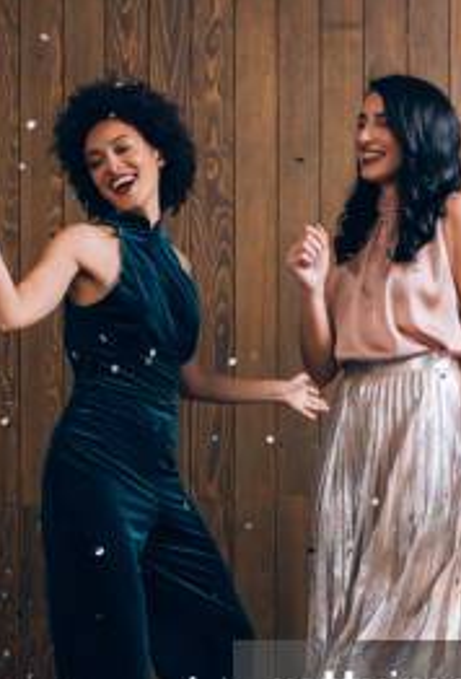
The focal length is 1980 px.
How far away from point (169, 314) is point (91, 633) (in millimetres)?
567

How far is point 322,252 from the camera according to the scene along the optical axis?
3.31 metres

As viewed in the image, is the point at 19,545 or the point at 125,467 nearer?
the point at 125,467

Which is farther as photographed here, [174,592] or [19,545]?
[19,545]

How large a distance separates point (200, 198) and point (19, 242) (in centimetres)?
41

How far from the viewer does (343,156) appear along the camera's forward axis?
4347mm

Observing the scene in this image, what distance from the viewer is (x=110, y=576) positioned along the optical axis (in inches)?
132

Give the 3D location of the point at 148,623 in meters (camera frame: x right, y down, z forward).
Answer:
(-0.14, 0.50, 3.47)

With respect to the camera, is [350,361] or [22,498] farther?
[22,498]

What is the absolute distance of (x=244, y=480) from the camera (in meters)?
4.36

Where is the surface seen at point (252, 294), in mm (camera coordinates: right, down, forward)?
(48, -99, 4361)

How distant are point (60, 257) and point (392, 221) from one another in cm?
57

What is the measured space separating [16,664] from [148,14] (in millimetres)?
1455

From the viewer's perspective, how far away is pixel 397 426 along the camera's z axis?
3.35 m

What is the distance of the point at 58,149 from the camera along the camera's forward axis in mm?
3560

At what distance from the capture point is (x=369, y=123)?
3.39 m

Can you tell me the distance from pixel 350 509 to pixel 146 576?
1.26 feet

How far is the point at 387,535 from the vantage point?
131 inches

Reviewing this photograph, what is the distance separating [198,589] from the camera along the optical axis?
3.47m

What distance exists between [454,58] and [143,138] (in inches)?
40.8

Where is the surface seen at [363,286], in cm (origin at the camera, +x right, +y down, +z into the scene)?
(23, -9, 339)
